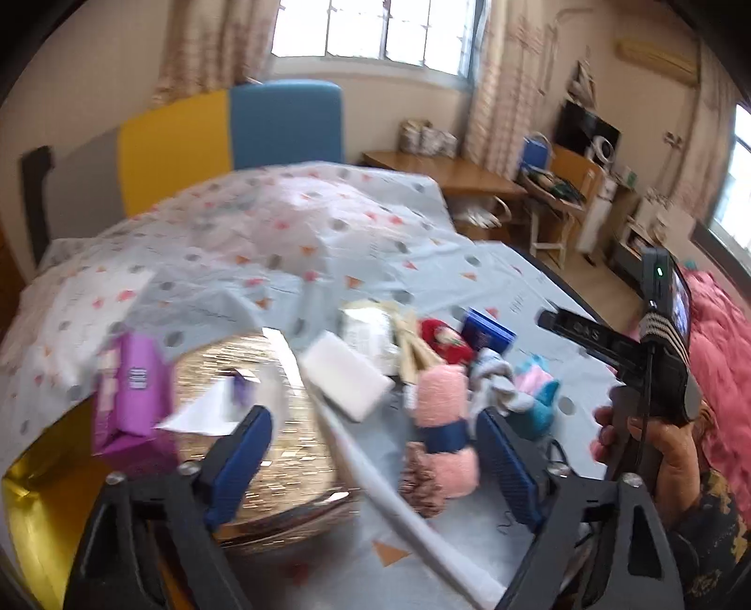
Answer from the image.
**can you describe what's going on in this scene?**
it's a bedroom with a bed covered in a patterned white sheet, and a bunch of small items are spread out on it, including a purple pack, a white block and some soft fabric things. two black gripper arms with blue pads reach in from the bottom, and someone on the right is holding a black handheld device. there's a window with curtains at the back.

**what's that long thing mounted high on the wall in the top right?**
it looks like a wall-mounted air conditioner.

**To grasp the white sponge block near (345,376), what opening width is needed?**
6.0 centimeters

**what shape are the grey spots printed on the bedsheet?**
round

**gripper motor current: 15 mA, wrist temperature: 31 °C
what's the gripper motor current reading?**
15 mA

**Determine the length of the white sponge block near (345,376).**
9.9 centimeters

